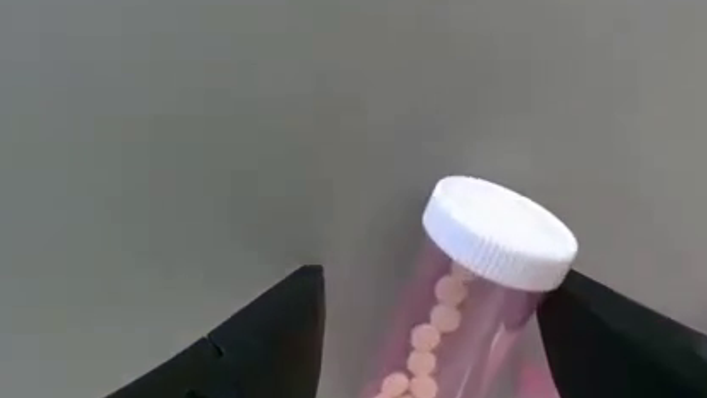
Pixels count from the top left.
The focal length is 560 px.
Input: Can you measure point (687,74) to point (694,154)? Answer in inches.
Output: 0.7 inches.
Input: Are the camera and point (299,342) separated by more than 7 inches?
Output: No.
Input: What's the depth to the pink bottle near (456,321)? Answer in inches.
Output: 3.9 inches.
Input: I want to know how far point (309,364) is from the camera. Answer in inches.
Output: 3.7 inches.
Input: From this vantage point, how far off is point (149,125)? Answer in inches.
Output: 4.1 inches.
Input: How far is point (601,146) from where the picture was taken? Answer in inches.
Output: 4.1 inches.
